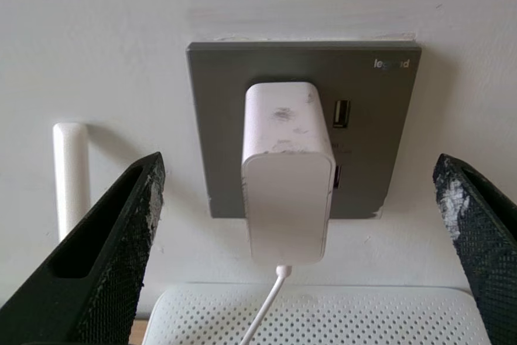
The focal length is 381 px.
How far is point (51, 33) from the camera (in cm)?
15.3
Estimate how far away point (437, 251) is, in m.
0.222
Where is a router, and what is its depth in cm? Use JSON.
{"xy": [327, 329], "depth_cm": 23.0}
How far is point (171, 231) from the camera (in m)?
0.222
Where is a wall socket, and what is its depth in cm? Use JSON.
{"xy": [390, 135], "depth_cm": 16.3}
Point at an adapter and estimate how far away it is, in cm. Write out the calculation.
Pixel: (285, 173)
Edge pixels: (241, 180), (334, 180)
Span in pixels = 334 − 241 = 93 px
Actual span ≈ 3.0 cm
Distance from the camera = focal length × actual span ÷ span in pixels = 381 × 3.0 ÷ 93 = 12.3 cm
